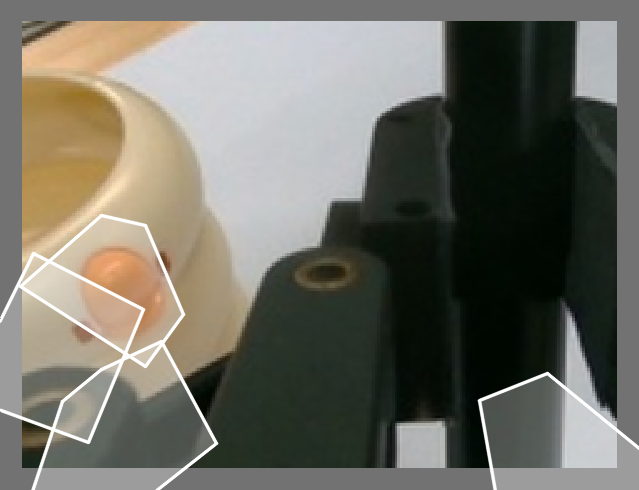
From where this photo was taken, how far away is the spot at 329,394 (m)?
That's 0.065 m.
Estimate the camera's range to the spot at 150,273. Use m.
Roughly 0.178 m from the viewpoint.
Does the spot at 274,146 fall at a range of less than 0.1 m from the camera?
no
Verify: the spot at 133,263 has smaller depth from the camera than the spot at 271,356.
no
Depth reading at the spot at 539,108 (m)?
Close to 0.100 m.
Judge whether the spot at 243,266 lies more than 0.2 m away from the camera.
yes
